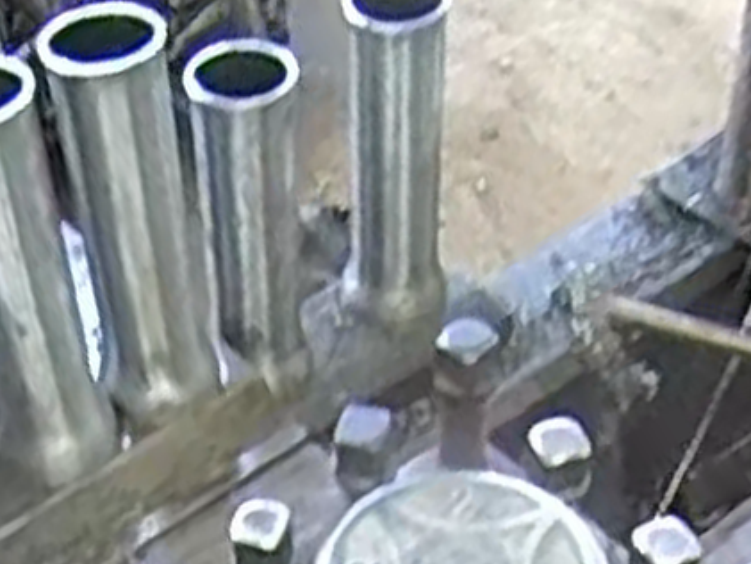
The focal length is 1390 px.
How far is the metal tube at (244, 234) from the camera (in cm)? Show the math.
Endpoints: (262, 39), (270, 390)
Real size ≈ 17.7 cm
Size in pixels = √((270 - 262)² + (390 - 39)²) = 351 px
Distance = focal length × real size / size in pixels = 1390 × 17.7 / 351 = 70.1 cm
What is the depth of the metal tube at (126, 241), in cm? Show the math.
Endpoints: (88, 3), (175, 412)
Real size ≈ 18.8 cm
Size in pixels = √((175 - 88)² + (412 - 3)²) = 418 px
Distance = focal length × real size / size in pixels = 1390 × 18.8 / 418 = 62.5 cm
